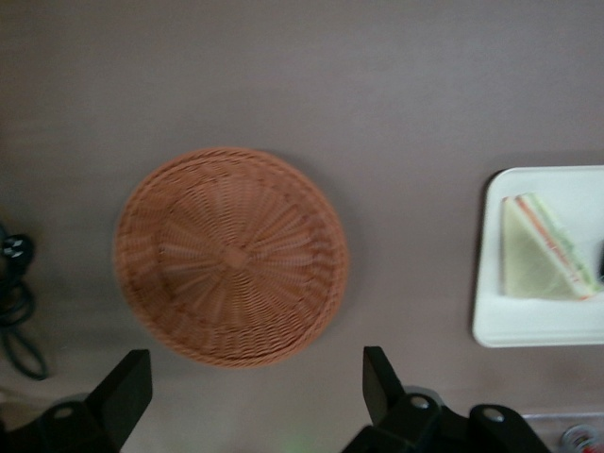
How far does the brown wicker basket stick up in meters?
0.057 m.
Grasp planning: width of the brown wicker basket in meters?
0.291 m.
